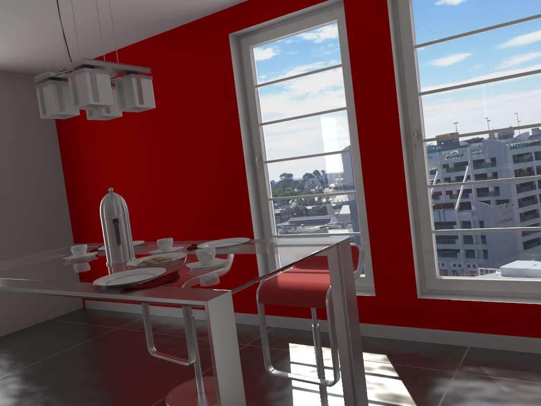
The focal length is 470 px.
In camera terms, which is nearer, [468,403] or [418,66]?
[468,403]

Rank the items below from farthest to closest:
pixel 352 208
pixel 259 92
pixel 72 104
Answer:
pixel 259 92 → pixel 352 208 → pixel 72 104

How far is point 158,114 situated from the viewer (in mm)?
4293

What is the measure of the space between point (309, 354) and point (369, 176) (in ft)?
4.24

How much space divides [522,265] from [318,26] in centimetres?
215

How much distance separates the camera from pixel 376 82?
3.15 meters

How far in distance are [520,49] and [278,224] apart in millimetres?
2091

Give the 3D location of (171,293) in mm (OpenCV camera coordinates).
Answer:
(-250, 229, 1182)

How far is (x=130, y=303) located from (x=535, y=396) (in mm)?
3734

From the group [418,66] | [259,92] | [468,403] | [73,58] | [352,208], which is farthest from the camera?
[73,58]

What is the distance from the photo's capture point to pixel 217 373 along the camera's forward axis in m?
1.08

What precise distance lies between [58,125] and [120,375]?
121 inches

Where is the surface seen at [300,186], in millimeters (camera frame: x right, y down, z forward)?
(241, -128, 3711)

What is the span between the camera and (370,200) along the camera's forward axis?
3277 millimetres

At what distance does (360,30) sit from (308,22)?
1.60 ft

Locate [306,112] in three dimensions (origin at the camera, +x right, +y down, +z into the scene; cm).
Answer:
(28, -70, 360)

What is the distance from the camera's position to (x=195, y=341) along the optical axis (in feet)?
9.11

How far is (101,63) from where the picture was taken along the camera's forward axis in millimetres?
1642

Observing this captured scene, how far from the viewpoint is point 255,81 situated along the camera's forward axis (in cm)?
382

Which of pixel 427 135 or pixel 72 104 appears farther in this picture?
pixel 427 135

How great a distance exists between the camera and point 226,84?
383 cm

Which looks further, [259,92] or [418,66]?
[259,92]

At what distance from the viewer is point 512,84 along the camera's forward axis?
2820 millimetres
